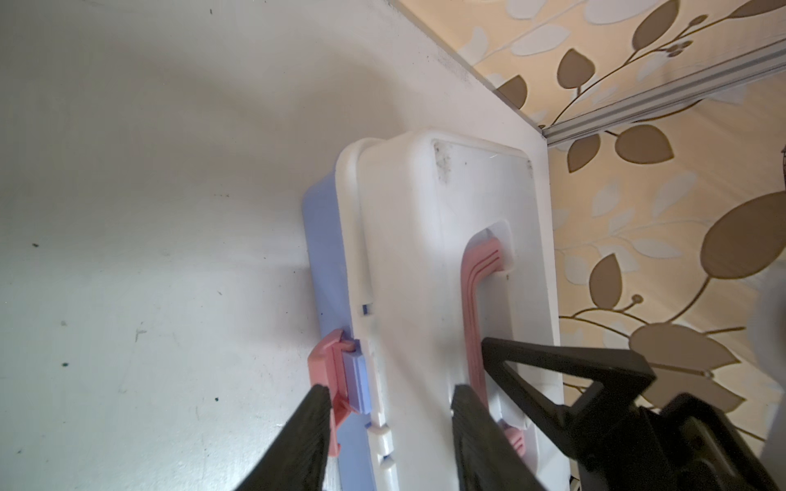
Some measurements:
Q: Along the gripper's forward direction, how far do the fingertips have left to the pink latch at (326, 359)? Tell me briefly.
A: About 2.6 inches.
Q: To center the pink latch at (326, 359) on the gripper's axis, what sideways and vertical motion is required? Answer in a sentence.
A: It's 1.6 inches left and 2.0 inches down.
